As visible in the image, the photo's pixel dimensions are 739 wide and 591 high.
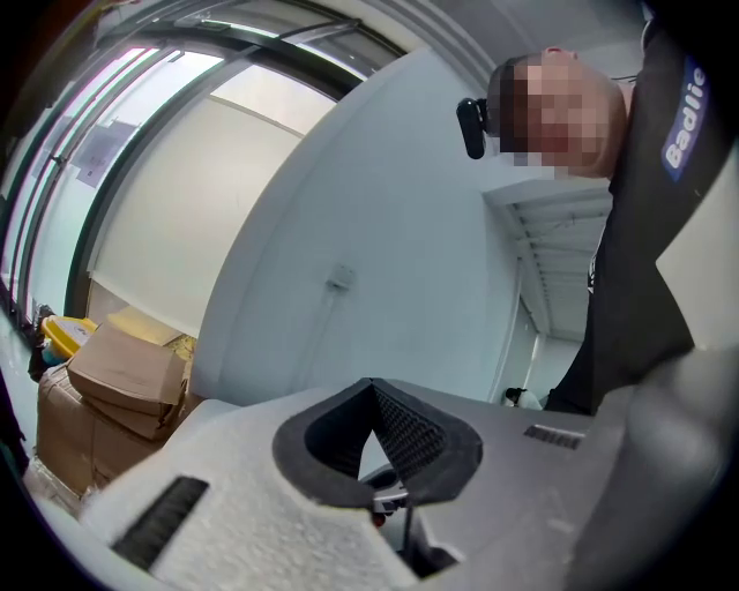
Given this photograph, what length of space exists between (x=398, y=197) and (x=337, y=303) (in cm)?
52.1

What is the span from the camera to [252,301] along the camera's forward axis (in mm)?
453

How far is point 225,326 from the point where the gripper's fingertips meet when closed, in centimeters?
51.6

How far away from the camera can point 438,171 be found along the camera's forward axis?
820mm

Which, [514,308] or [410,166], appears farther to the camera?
[514,308]

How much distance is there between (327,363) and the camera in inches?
22.76

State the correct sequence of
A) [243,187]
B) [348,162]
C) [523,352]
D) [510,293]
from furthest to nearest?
1. [523,352]
2. [510,293]
3. [243,187]
4. [348,162]

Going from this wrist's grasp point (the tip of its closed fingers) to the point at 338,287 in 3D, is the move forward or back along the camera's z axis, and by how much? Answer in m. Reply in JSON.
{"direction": "forward", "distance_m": 0.484}

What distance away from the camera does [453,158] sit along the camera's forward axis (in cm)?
89.5

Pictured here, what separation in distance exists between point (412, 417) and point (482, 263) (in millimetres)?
1243

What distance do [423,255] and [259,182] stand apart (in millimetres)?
873

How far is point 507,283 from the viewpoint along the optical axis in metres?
1.30

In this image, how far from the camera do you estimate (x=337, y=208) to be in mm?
574

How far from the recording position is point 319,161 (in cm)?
52.7

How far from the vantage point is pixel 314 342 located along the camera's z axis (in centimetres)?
55.6

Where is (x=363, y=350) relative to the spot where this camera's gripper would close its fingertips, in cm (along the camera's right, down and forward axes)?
(-3.3, 16.2, 53.6)

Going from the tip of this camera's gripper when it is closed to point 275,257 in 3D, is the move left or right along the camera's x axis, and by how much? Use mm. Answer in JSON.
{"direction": "left", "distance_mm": 292}

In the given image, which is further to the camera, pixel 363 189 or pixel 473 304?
pixel 473 304

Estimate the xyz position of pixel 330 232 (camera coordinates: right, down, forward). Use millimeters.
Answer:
(-132, -210, 569)

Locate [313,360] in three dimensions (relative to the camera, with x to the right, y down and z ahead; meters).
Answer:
(-0.190, 0.227, 0.554)

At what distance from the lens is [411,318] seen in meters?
0.75

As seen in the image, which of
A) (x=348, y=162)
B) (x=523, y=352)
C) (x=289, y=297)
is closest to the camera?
(x=289, y=297)

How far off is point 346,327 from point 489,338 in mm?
1138

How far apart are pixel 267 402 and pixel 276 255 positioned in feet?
1.56

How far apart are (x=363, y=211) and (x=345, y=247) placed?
0.527 feet

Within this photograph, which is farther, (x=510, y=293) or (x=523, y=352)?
(x=523, y=352)

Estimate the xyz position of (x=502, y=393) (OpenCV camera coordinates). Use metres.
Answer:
(1.800, 1.343, 1.827)
